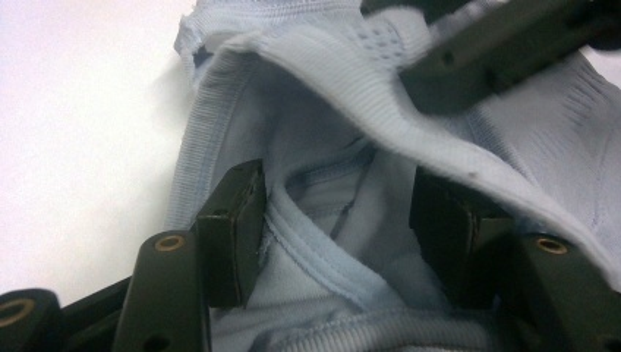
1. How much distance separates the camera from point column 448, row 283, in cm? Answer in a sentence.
Point column 448, row 283 has a depth from the camera of 8.0 cm.
